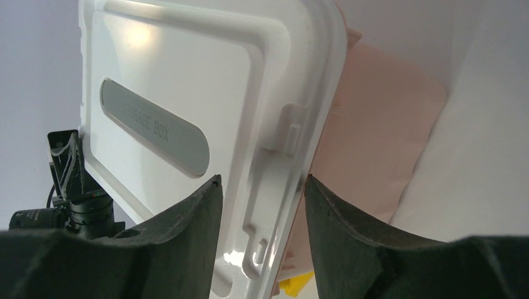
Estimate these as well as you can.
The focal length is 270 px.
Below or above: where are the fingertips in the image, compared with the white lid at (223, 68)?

below

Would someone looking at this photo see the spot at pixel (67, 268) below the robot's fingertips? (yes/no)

yes

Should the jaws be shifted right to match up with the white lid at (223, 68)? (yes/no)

no

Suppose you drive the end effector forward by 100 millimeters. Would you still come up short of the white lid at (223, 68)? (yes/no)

no

